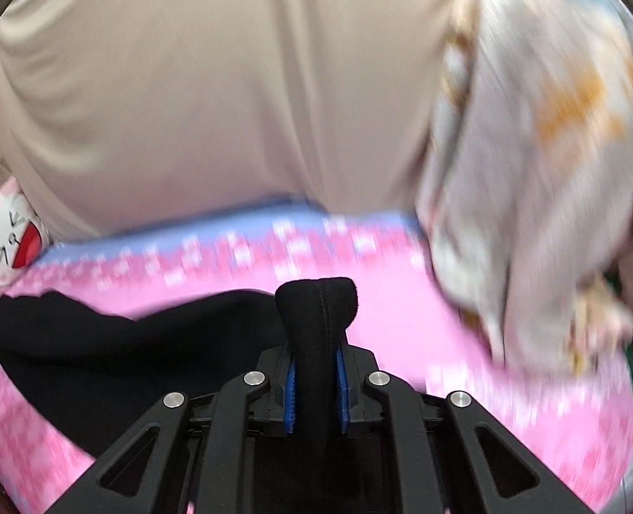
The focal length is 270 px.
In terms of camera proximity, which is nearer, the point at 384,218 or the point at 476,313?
the point at 476,313

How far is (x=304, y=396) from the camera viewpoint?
91 millimetres

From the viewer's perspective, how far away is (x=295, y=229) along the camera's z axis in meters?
0.47

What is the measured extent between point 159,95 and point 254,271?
1.122ft

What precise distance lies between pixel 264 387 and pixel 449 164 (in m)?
0.33

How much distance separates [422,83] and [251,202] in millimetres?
372

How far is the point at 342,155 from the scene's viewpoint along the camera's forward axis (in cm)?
39.9

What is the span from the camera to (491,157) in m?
0.23

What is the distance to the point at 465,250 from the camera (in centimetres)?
28.5

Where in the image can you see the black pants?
(316, 305)

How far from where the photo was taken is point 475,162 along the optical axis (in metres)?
0.24

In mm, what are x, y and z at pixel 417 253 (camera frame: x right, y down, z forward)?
(150, -5, 377)

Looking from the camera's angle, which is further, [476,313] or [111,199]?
[111,199]

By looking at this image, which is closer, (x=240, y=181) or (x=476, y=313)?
(x=476, y=313)

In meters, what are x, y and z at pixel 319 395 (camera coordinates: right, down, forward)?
(0.001, 0.052, 0.091)

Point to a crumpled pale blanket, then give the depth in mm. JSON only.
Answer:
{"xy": [535, 171], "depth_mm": 187}

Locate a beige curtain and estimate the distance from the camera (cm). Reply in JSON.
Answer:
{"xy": [210, 106], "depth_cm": 34.9}

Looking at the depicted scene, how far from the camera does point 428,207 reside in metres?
0.35

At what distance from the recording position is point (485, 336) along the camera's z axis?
10.37 inches

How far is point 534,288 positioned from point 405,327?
15.0 centimetres
